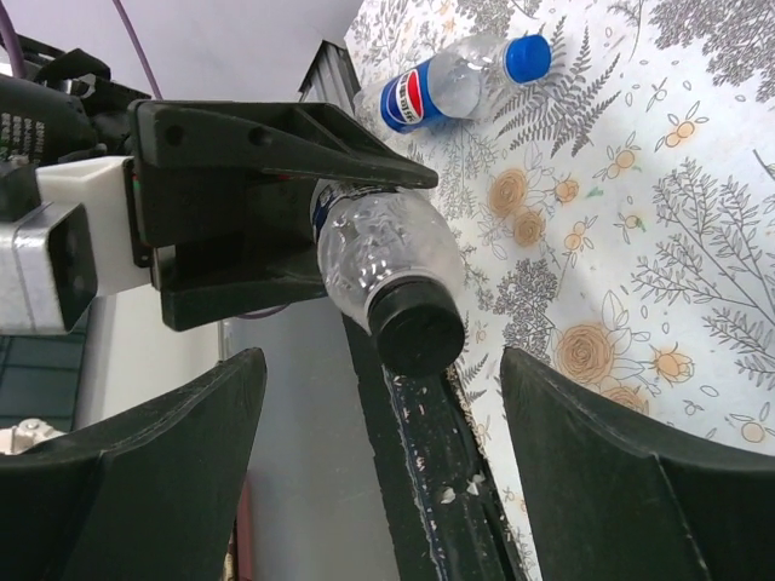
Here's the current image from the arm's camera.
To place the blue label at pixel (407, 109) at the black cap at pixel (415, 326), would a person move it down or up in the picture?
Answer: down
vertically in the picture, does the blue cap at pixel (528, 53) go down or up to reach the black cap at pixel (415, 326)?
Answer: down
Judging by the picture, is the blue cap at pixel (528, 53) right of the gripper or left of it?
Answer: right
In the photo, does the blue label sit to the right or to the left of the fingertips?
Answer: right
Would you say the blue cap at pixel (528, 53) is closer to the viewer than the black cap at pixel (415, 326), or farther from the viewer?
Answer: farther
